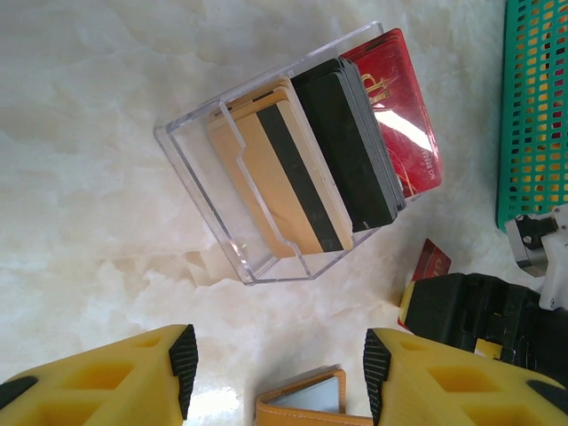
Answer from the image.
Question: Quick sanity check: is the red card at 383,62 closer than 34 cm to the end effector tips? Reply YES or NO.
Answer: YES

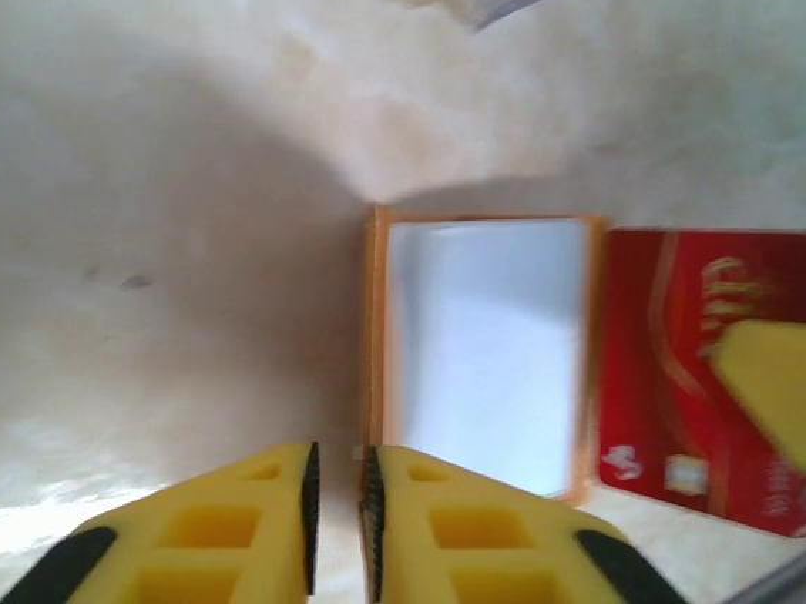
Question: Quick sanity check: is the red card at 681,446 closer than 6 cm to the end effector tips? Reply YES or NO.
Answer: NO

